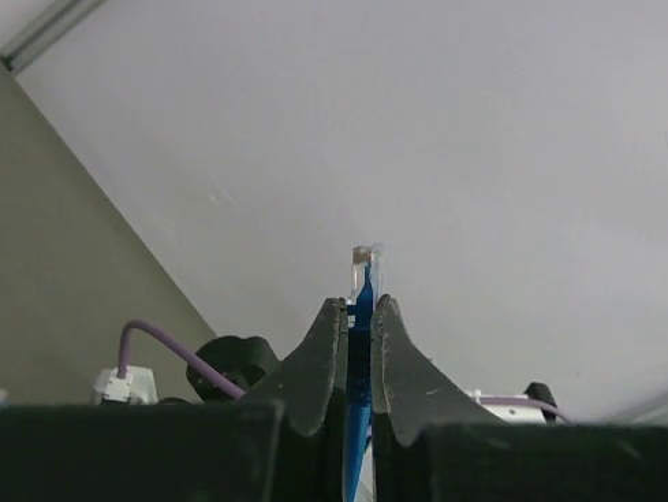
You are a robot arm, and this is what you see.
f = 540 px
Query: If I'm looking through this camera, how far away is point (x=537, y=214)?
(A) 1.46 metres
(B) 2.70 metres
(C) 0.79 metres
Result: C
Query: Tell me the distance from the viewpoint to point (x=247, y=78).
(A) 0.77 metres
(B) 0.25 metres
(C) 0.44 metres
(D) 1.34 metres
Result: A
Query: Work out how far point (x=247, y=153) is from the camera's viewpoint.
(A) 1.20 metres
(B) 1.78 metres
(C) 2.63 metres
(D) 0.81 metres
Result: D
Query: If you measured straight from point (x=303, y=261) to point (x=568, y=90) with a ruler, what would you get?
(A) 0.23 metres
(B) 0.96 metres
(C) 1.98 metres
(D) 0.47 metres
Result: D
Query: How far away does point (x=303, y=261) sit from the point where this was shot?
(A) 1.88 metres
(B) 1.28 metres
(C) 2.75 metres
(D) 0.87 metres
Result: D
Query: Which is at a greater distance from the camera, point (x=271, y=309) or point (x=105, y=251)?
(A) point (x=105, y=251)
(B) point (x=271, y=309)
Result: B
